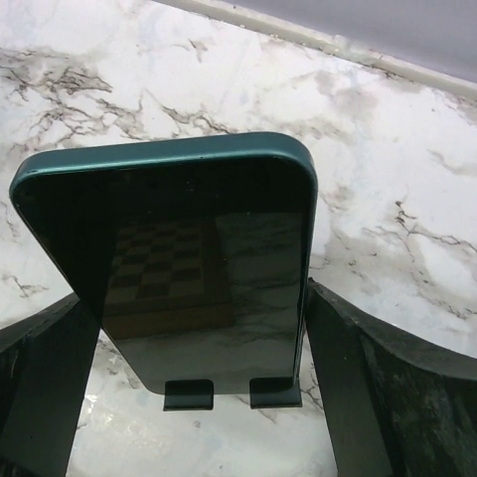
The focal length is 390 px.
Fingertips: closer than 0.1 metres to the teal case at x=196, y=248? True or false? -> true
